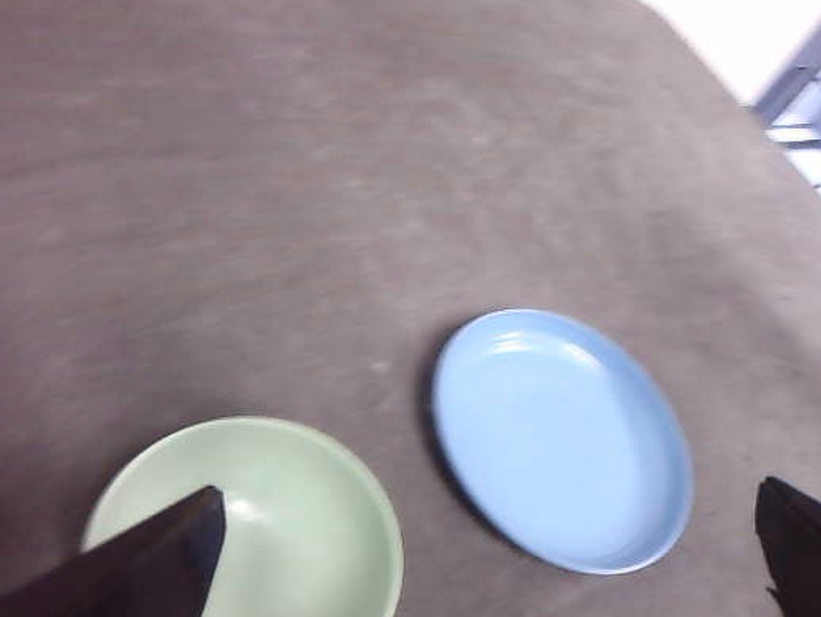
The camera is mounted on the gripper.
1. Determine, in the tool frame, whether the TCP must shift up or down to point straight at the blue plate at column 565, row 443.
down
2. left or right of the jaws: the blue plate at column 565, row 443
right
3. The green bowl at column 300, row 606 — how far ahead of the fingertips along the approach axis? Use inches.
7.5 inches
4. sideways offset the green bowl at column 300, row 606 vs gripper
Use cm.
9.9 centimetres left
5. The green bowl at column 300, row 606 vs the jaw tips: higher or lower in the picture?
lower
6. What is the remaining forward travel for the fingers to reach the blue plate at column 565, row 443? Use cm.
34.4 centimetres
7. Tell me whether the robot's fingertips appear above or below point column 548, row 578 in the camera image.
above
